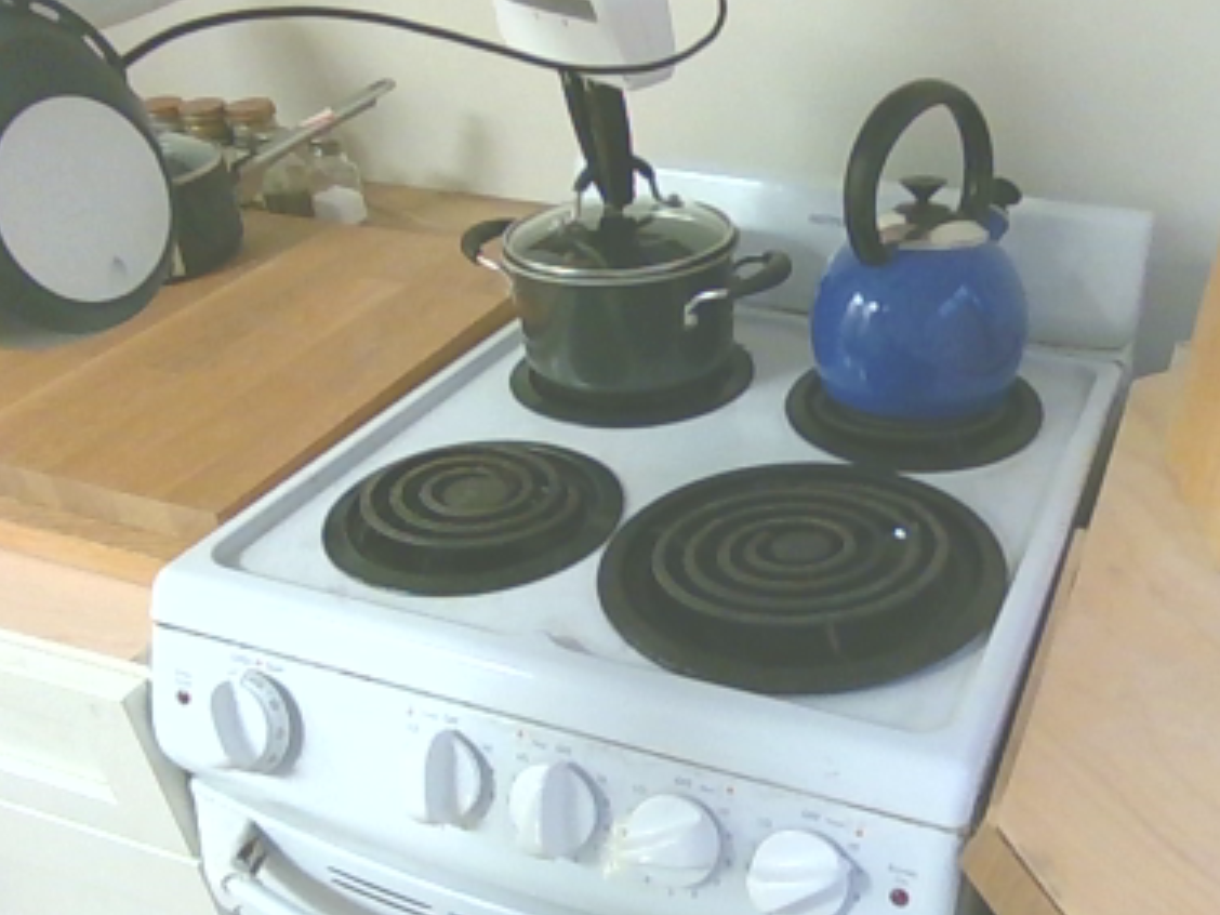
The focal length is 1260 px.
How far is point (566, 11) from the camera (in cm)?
80.8
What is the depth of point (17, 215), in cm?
40.0
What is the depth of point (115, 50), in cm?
46.0
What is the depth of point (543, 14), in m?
0.837
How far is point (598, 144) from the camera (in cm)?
87.1
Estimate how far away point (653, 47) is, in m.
0.772
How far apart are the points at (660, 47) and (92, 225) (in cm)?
43.6
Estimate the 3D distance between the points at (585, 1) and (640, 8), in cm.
4.5
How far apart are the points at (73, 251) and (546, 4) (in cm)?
49.6
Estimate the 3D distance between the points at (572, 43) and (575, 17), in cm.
2.2
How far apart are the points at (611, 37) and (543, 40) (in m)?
0.117
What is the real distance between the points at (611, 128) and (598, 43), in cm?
8.4
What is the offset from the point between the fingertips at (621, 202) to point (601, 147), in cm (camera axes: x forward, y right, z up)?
-4.2, -0.8, 2.7
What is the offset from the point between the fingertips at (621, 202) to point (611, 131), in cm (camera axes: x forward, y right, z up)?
-4.4, -0.1, 3.7
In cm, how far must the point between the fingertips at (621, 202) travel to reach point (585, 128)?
5.8
